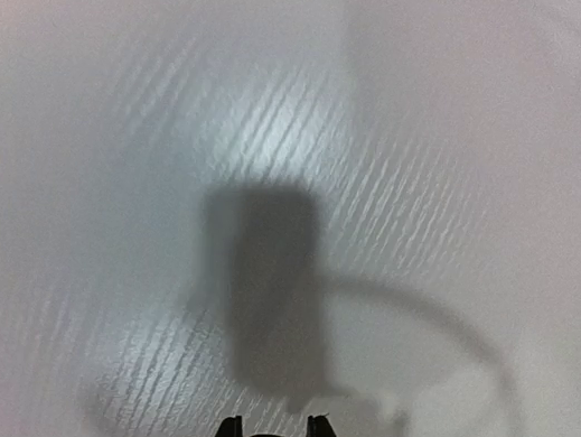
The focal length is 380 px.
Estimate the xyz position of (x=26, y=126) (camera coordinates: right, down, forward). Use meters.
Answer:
(-0.087, -0.032, 0.103)

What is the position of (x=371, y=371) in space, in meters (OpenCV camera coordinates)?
(0.027, 0.050, 0.117)

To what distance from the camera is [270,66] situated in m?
0.11

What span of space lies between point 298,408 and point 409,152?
0.09 m

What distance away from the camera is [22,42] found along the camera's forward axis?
0.329 feet

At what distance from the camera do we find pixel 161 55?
0.10 meters

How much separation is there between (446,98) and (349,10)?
0.04 metres

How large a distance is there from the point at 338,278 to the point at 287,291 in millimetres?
16

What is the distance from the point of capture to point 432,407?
0.395ft

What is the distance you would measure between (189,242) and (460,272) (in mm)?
87

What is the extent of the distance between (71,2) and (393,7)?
0.11 metres

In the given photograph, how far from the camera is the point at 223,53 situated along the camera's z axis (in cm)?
10.6

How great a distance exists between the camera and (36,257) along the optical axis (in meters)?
0.11

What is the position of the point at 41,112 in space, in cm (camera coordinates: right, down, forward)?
(-8.0, -3.6, 10.3)

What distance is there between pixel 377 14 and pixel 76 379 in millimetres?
159

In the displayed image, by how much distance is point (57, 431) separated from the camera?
0.11 meters

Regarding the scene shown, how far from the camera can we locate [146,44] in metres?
0.10

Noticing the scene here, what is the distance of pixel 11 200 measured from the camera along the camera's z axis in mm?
105
